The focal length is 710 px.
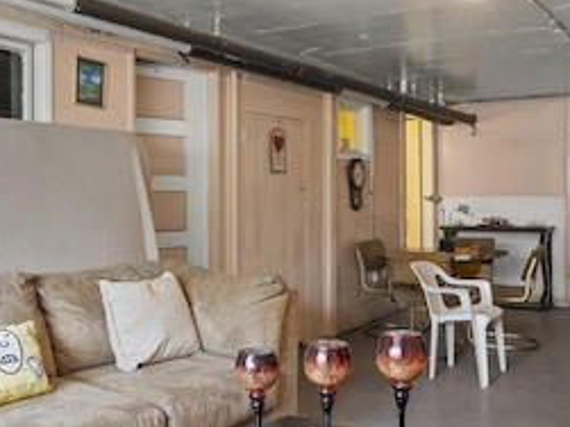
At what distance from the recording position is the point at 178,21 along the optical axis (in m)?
4.44

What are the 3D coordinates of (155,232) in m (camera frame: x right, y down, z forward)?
(-0.78, 0.12, 4.30)

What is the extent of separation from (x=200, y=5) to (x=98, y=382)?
7.39 feet

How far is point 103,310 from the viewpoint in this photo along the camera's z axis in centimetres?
321

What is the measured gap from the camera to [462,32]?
16.0ft

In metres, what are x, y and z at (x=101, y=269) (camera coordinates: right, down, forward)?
(-0.92, 0.28, 3.54)

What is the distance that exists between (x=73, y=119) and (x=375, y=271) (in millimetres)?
3349

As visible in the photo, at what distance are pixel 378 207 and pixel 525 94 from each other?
2127 millimetres

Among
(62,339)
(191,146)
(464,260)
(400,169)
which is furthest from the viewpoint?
(400,169)

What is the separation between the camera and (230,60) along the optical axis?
14.9 feet

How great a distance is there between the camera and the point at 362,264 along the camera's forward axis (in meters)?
6.20

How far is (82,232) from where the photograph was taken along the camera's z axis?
360cm

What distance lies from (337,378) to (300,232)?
3.90m

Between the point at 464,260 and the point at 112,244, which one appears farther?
the point at 464,260

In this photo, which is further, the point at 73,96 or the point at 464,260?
the point at 464,260

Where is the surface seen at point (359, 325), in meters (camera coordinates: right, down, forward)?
(0.70, 1.06, 6.67)

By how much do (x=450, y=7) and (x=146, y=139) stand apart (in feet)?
6.67

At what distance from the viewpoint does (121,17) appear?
3.63 meters

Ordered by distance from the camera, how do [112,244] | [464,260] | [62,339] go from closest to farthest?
1. [62,339]
2. [112,244]
3. [464,260]

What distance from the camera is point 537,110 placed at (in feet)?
25.9

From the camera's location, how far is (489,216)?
26.9ft

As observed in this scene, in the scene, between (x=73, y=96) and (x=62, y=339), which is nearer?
(x=62, y=339)

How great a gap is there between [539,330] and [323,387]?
502 centimetres
